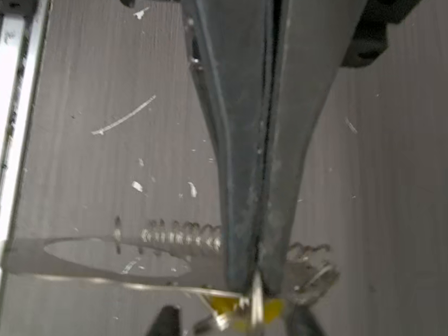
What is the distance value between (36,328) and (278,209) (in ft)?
1.241

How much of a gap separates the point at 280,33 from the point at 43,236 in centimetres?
37.7

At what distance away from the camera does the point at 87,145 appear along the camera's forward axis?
40.1cm

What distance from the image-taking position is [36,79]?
1.311 feet

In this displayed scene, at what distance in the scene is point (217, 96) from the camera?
78 millimetres

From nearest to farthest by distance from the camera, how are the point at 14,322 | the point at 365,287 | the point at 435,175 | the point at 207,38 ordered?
the point at 207,38 → the point at 14,322 → the point at 365,287 → the point at 435,175

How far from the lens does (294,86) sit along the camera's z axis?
0.078 metres

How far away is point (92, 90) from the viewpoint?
407 millimetres

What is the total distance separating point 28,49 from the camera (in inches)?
15.72

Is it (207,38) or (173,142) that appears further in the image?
(173,142)

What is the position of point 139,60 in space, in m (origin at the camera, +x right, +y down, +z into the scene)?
(-0.099, -0.119, 0.418)

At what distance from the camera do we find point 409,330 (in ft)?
1.463

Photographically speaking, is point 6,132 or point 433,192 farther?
point 433,192

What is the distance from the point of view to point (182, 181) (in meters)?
0.415

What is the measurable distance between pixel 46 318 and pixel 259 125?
0.380 meters

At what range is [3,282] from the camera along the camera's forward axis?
0.379 metres

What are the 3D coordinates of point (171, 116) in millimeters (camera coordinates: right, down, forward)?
(-60, -57, 419)

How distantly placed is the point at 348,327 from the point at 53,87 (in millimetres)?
414

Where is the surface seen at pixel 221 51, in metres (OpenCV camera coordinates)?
(-0.001, -0.024, 0.076)

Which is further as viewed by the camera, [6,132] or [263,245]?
[6,132]

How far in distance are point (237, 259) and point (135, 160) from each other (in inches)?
13.40

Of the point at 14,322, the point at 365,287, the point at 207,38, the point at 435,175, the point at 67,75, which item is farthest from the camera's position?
the point at 435,175

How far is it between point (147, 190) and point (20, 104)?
0.162 meters
